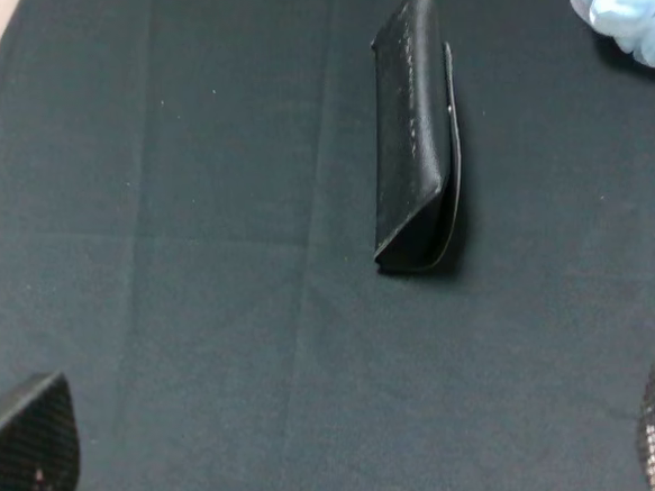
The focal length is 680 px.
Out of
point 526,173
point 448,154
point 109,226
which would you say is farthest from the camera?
point 526,173

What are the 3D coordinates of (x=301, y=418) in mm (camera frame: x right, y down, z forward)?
(-13, 89, 354)

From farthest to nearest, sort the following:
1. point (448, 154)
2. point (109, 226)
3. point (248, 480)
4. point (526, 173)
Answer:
point (526, 173)
point (109, 226)
point (448, 154)
point (248, 480)

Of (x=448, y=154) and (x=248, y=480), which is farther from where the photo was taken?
(x=448, y=154)

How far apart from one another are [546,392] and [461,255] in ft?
0.296

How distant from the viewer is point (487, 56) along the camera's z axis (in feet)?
1.614

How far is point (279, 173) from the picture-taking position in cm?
42.9

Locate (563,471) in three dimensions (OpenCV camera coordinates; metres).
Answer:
(0.119, 0.113, 0.349)

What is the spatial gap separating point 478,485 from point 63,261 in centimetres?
25.4

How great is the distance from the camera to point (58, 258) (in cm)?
39.1

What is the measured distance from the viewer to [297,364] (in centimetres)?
36.8

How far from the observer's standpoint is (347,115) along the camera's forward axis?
0.457 meters

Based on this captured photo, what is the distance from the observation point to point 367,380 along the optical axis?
36.6cm

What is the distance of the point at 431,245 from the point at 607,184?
0.438 feet

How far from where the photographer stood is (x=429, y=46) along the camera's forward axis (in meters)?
0.407

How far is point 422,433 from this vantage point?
0.354m

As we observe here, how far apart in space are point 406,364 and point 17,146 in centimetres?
27.3

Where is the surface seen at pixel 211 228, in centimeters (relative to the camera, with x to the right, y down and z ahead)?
(-6.9, -1.0, 40.6)

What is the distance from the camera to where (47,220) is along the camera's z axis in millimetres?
403

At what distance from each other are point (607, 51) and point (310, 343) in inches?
12.42

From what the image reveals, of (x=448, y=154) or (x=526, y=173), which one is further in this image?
(x=526, y=173)

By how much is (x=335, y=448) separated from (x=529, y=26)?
34.4cm

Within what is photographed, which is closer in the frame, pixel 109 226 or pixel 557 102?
pixel 109 226
